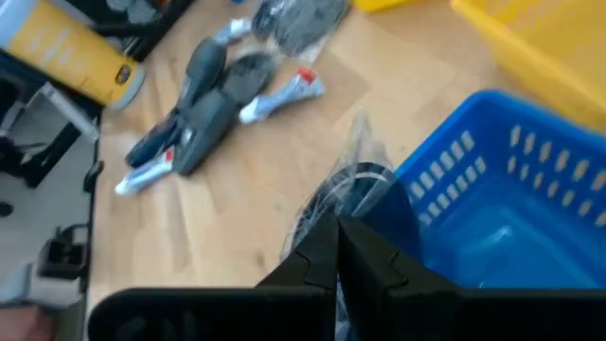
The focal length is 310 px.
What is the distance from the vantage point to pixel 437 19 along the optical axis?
250mm

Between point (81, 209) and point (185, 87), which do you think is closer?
point (185, 87)

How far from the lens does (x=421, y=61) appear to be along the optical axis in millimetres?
242

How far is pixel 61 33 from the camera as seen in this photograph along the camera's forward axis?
1.640 feet

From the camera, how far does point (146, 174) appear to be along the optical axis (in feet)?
1.312

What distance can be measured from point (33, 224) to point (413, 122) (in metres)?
0.813

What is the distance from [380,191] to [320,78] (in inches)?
7.99

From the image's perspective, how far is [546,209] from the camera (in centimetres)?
15.1

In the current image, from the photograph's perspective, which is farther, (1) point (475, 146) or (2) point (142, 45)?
(2) point (142, 45)

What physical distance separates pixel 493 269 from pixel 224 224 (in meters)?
0.219

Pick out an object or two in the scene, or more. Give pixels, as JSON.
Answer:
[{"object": "grey disc", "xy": [359, 184]}]

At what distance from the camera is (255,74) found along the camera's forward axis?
36.3 centimetres

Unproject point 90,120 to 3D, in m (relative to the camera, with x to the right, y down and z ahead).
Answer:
(-0.445, -0.111, 0.643)

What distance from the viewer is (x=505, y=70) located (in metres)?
0.201

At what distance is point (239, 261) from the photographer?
10.40 inches

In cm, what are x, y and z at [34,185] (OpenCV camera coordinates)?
(-64.5, 2.7, 73.8)

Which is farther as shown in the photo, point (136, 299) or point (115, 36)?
point (115, 36)

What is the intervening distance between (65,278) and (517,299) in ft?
1.648
